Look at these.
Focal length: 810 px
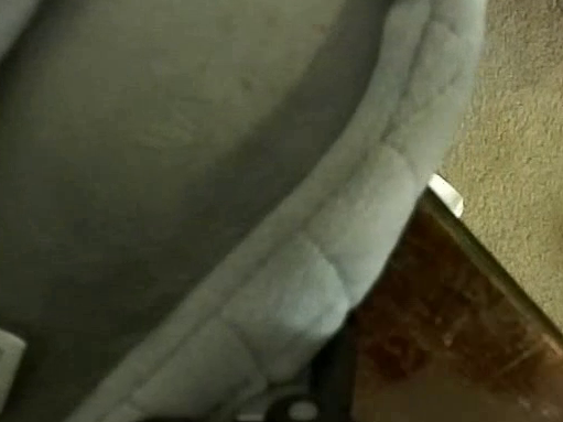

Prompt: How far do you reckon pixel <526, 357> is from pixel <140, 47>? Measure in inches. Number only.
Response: 4.3

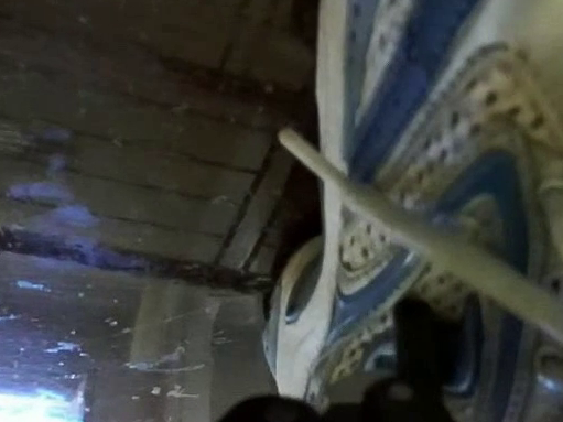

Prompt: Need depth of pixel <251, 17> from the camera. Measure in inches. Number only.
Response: 6.7

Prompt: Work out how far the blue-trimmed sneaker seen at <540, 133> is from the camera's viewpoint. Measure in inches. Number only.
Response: 4.9

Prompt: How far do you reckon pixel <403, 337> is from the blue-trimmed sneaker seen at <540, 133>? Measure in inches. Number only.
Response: 1.8

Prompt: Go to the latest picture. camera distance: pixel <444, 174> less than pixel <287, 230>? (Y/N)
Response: Y.

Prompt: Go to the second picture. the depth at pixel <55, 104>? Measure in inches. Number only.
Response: 7.5

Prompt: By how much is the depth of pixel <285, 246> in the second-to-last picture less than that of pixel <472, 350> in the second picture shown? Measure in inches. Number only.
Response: 1.0

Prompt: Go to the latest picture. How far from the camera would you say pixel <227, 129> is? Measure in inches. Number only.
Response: 7.7

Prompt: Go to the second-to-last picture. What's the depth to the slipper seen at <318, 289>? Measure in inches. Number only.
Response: 4.8

